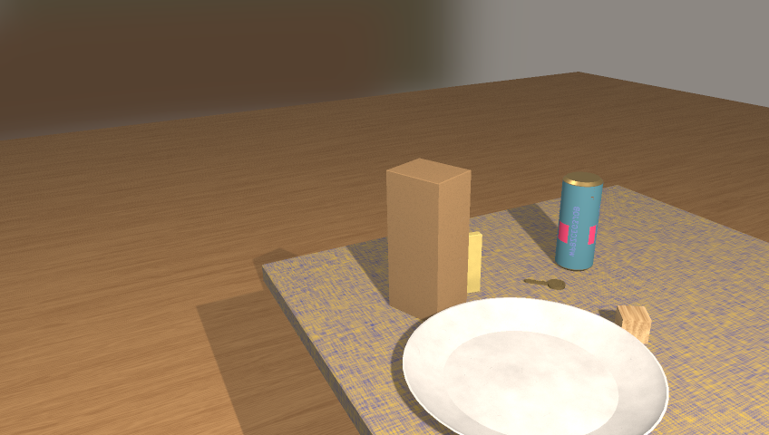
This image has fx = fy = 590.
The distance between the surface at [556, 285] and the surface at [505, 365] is 20.0 centimetres.
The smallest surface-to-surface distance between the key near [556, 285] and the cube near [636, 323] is 9.9 centimetres.
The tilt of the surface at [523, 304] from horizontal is 34 degrees.
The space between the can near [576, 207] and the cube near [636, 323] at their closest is 13.8 centimetres.
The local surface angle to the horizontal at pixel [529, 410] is 0 degrees.
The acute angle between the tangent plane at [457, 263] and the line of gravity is 0 degrees.
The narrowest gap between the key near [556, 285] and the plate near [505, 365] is 7.9 centimetres.
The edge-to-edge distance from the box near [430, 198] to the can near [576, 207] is 17.7 centimetres.
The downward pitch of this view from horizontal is 23 degrees.
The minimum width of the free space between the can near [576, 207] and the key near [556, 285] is 3.6 centimetres.
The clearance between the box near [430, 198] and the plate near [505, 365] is 0.6 centimetres.
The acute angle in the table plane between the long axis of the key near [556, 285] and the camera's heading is 71 degrees.
